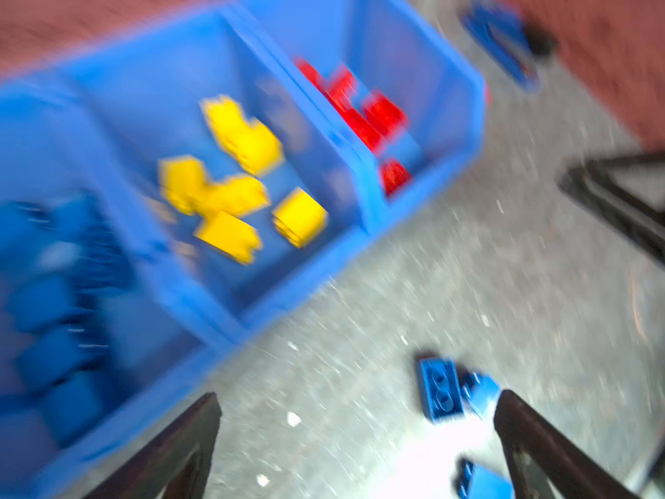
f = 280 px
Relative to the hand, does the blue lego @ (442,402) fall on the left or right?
Right.

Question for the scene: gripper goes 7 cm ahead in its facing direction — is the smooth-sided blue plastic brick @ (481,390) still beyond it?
Yes.

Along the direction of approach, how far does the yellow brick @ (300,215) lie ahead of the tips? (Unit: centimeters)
20.4 cm.

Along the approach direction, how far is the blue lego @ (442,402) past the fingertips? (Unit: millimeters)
112 mm.

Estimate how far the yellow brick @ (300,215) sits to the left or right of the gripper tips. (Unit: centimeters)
Left by 5.3 cm.

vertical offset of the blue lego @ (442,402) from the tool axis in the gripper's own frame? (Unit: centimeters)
Down by 15.1 cm.

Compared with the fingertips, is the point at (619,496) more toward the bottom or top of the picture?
Bottom.

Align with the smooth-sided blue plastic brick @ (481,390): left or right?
Right.

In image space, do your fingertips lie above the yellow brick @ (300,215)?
No.

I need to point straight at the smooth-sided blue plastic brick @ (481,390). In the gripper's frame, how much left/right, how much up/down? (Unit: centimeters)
Right by 11.6 cm / down by 13.7 cm.

